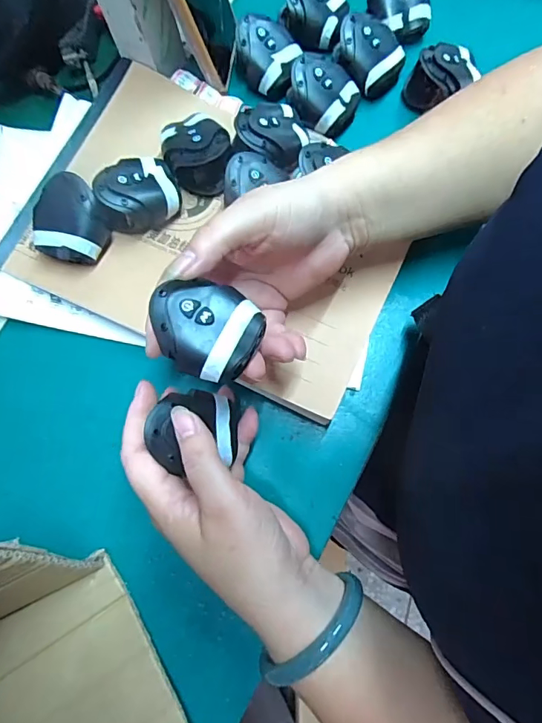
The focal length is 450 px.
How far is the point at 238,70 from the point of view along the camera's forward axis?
411 mm

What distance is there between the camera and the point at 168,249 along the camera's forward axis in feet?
1.177

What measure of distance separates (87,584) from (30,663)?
6.0 centimetres

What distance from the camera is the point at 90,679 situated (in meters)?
0.304

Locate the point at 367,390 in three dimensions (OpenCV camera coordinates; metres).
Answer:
(0.075, 0.022, 0.345)

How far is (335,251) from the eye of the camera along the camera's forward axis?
11.23 inches

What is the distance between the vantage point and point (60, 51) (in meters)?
0.406

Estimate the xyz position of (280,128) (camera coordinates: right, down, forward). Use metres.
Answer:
(0.008, -0.184, 0.355)

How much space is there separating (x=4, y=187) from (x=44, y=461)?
228mm

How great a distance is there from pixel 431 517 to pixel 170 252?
0.266 metres

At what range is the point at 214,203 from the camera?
1.219 feet

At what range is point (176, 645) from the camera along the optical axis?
309mm

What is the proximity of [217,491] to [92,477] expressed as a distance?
152 millimetres

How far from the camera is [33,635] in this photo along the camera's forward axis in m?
0.309

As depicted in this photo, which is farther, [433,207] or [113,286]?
[113,286]

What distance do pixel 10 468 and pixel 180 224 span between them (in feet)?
0.741

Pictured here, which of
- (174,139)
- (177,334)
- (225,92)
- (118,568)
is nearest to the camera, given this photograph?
(177,334)

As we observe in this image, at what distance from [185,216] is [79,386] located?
0.160m

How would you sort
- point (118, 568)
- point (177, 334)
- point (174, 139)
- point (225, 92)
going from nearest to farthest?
point (177, 334) → point (118, 568) → point (174, 139) → point (225, 92)

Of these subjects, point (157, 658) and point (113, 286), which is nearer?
point (157, 658)

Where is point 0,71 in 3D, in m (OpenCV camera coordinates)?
(-0.236, -0.254, 0.405)

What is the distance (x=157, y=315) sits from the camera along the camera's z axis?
24.5 cm

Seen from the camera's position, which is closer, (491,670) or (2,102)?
(491,670)
